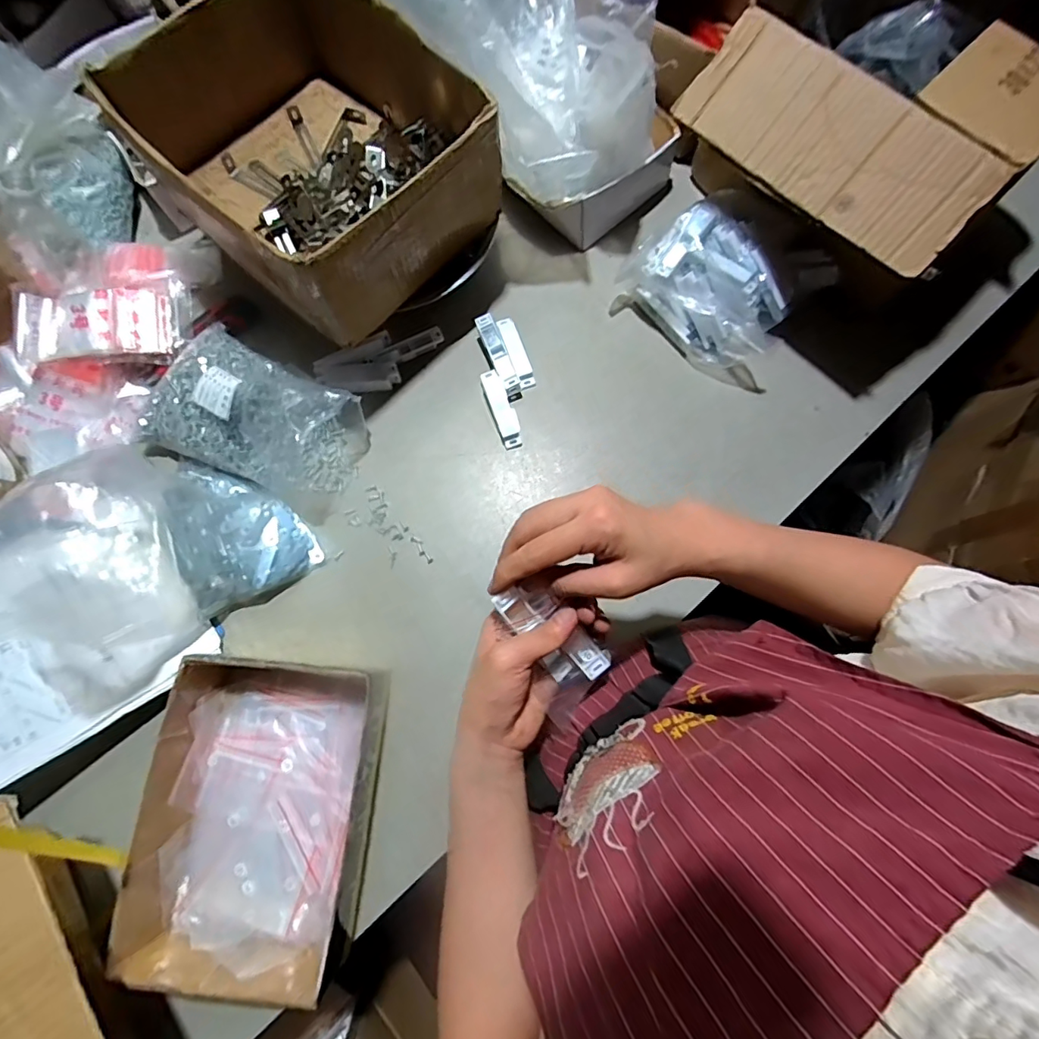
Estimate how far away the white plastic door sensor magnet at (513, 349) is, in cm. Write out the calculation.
Opposite edges: (504, 318), (530, 388)
True size: about 8.9 cm
Size in the image = sqrt((530 - 504)^2 + (388 - 318)^2) = 75 px
Focal length: about 500 px
Depth = focal length * true size / size in the image = 500 * 8.9 / 75 = 59.3 cm
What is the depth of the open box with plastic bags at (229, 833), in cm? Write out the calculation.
Opposite edges: (276, 663), (222, 1002)
True size: about 31.4 cm
Size in the image = sqrt((276 - 222)^2 + (1002 - 663)^2) = 343 px
Depth = focal length * true size / size in the image = 500 * 31.4 / 343 = 45.8 cm
